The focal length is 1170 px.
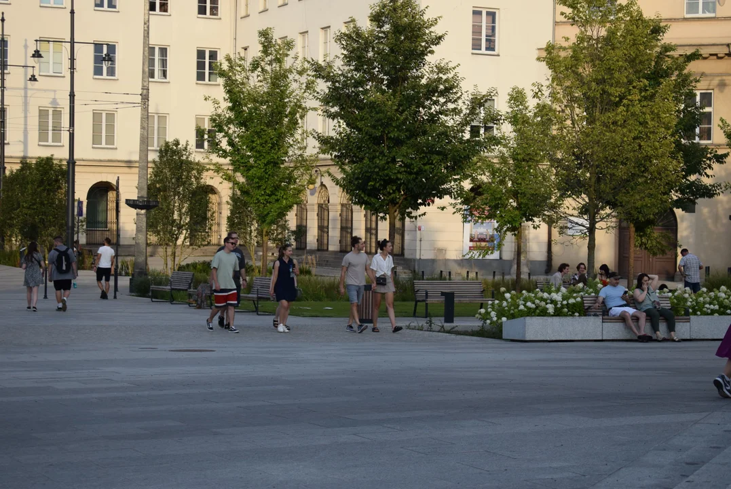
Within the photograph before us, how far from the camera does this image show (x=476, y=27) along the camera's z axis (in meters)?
52.2

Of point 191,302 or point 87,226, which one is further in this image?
point 87,226

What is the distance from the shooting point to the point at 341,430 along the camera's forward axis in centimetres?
977

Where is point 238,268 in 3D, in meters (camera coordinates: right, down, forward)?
(-2.33, 0.44, 21.45)

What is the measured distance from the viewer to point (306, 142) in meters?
57.1

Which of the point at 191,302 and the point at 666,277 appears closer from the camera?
the point at 191,302

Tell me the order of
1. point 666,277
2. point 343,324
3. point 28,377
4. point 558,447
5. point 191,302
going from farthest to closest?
point 666,277, point 191,302, point 343,324, point 28,377, point 558,447

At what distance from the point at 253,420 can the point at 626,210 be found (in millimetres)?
24864

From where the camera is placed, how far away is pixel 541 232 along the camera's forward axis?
2060 inches

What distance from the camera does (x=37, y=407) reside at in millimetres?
10844

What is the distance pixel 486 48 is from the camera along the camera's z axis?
172ft

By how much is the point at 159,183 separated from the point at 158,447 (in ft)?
127

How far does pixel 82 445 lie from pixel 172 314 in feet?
55.0

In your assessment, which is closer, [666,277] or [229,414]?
[229,414]

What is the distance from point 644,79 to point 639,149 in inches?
85.4

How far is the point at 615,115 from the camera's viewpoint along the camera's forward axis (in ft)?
105

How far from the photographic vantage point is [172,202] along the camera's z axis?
46812 millimetres

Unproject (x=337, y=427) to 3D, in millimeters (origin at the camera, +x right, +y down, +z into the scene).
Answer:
(-236, 1551, 9906)

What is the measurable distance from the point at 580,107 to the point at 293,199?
12.2m

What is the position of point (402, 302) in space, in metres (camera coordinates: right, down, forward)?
(1.01, 1.57, 31.52)

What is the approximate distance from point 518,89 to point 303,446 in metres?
30.4

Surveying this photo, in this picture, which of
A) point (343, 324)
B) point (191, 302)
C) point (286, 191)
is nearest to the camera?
point (343, 324)

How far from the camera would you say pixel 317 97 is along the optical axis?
34656 mm
